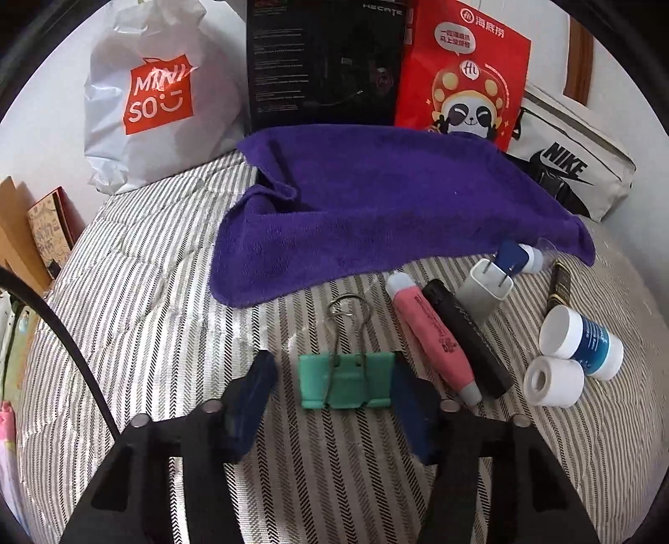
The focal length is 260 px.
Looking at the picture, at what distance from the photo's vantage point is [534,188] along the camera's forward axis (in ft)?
0.755

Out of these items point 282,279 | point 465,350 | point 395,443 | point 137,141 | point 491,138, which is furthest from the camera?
point 491,138

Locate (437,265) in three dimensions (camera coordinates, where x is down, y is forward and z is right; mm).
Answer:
(-18, 172, 77)

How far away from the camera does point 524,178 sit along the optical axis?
0.804 ft

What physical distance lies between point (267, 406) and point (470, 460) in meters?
0.091

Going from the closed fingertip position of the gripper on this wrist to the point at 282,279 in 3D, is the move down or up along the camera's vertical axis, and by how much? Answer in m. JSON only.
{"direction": "up", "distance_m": 0.041}

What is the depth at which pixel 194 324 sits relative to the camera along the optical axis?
0.137 metres

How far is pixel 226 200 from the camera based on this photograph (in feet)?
0.729

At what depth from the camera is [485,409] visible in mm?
108

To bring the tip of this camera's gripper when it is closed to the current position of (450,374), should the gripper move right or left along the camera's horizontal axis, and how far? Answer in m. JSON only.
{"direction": "right", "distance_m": 0.060}

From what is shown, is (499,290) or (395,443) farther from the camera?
(499,290)

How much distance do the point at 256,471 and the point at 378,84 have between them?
0.416 metres

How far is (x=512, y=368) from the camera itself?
0.121 metres

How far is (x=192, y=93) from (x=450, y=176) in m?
0.310

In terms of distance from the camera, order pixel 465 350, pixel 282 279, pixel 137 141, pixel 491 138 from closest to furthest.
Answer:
pixel 465 350, pixel 282 279, pixel 137 141, pixel 491 138

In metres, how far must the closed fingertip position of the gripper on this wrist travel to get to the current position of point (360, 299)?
0.041

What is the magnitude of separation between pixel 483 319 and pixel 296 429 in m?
0.124

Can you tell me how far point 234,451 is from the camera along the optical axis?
63 mm

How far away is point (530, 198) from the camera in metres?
0.238

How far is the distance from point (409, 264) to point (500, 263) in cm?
6.3

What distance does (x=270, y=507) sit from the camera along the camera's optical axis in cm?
7.9

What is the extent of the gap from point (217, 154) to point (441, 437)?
36.7 cm

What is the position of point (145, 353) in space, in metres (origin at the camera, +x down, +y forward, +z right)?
(0.037, 0.121, -0.110)

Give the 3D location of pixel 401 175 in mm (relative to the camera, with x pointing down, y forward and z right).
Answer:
(-125, 253, 78)

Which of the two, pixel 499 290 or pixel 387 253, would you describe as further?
pixel 387 253

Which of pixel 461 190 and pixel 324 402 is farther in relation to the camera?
pixel 461 190

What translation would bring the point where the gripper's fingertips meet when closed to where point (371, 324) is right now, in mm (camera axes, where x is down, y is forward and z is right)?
(-16, 11, 23)
